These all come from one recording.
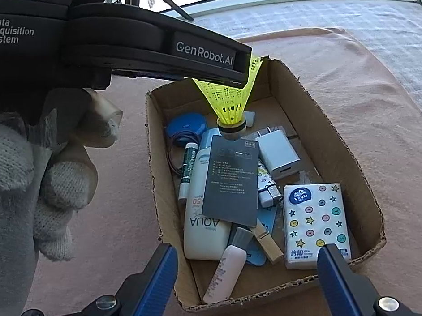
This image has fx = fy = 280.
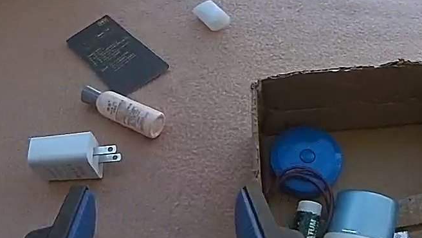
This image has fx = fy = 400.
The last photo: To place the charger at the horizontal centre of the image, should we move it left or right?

right

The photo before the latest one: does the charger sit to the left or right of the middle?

right

